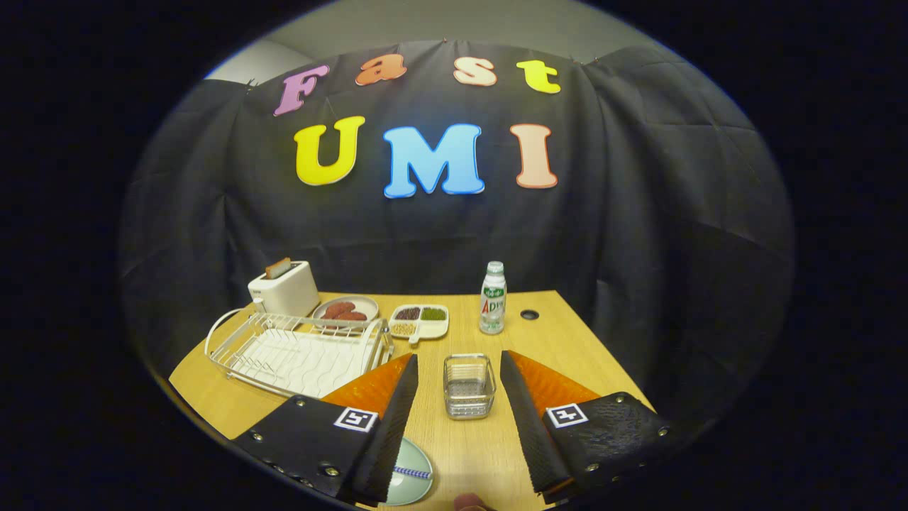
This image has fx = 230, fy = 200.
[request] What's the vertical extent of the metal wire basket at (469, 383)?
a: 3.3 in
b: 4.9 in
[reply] a
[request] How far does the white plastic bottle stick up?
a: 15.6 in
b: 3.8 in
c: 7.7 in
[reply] c
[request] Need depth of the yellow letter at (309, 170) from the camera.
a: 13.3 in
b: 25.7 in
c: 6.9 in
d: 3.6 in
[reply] b
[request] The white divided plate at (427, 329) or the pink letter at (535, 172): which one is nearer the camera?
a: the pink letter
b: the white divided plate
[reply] b
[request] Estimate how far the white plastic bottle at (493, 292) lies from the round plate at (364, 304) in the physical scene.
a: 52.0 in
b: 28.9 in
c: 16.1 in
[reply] c
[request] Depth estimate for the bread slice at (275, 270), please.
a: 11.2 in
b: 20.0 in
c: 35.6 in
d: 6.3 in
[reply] b
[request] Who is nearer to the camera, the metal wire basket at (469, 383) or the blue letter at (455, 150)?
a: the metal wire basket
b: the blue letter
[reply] a
